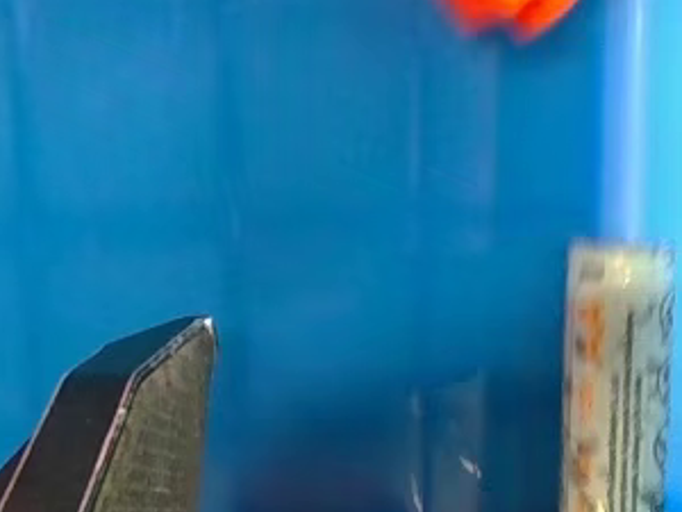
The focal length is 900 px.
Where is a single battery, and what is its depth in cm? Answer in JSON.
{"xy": [617, 417], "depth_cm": 12.1}
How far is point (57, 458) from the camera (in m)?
0.07
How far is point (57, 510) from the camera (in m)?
0.07
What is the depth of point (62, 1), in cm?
11.1
